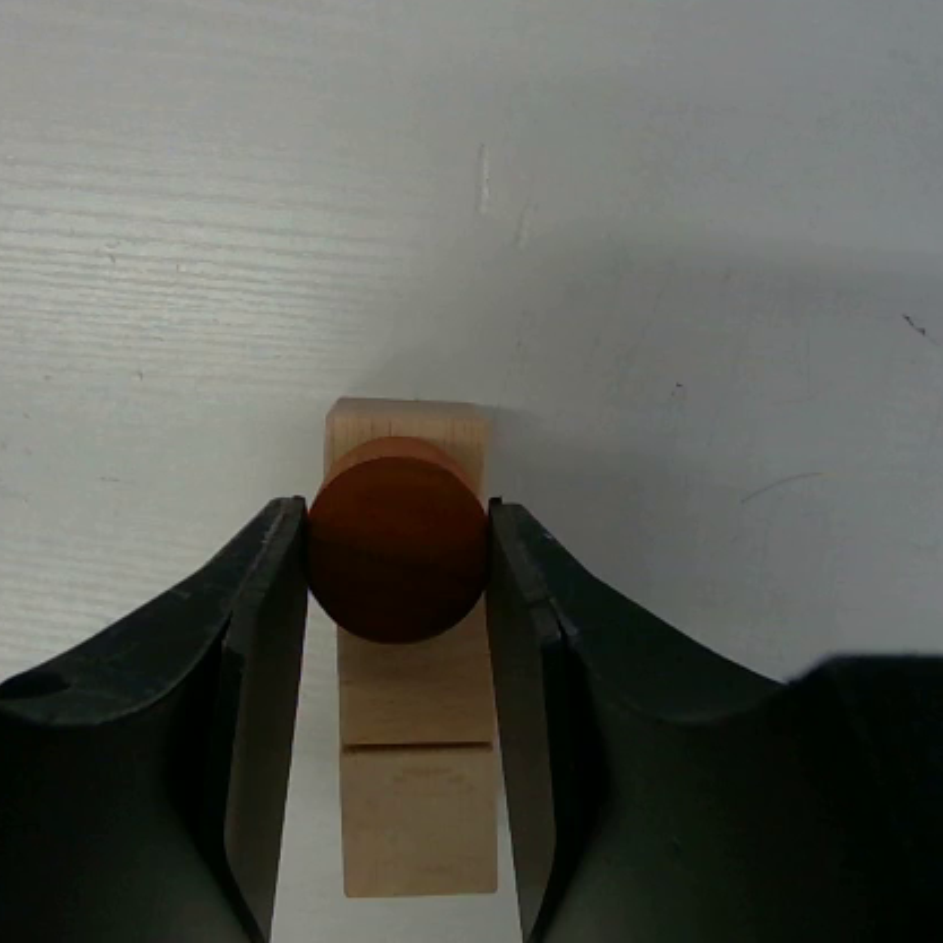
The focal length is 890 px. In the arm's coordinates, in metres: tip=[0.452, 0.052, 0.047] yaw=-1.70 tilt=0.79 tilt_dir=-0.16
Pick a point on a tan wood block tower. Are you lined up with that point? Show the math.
Tan wood block tower: pixel (417, 740)
Spot straight below the gripper: (394, 521)
Offset right in the picture ≈ 0.005 m
Offset up in the picture ≈ -0.045 m
Picture right, in the arm's axes = (cos(yaw), sin(yaw)) = (cos(-1.70), sin(-1.70)) = (-0.129, -0.992)
Picture up, in the arm's axes = (-sin(yaw), cos(yaw)) = (0.992, -0.129)
Move = offset right * picture right + offset up * picture up = 0.005 * (-0.129, -0.992) + (-0.045) * (0.992, -0.129) = (-0.045, 0.001) m
Goal = tip + move = (0.452, 0.052) + (-0.045, 0.001) = (0.407, 0.053) m
Length of the move = sqrt((-0.045)^2 + 0.001^2) = 0.045 m
Lined up (within 0.02 m)? 0.045 >= 0.02, so no
